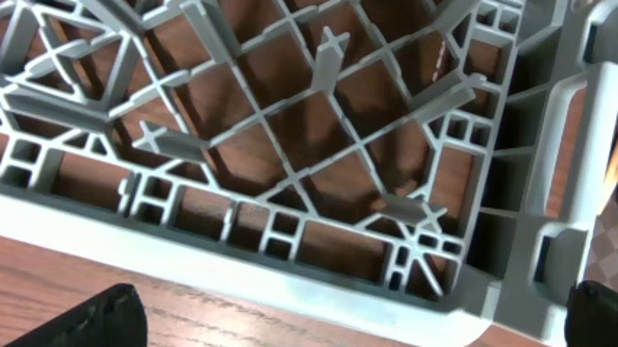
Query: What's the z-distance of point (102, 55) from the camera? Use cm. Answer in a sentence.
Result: In camera coordinates, point (102, 55) has a depth of 26.4 centimetres.
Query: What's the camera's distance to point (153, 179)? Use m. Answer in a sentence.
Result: The distance between the lens and point (153, 179) is 0.260 metres.
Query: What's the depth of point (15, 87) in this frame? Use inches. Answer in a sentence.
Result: From the lens, point (15, 87) is about 9.6 inches away.
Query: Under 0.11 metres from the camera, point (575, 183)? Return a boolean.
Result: false
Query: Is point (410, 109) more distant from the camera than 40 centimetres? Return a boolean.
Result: false
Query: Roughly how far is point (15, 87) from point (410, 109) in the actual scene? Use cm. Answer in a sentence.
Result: Taking depth into account, point (15, 87) and point (410, 109) are 20.2 centimetres apart.
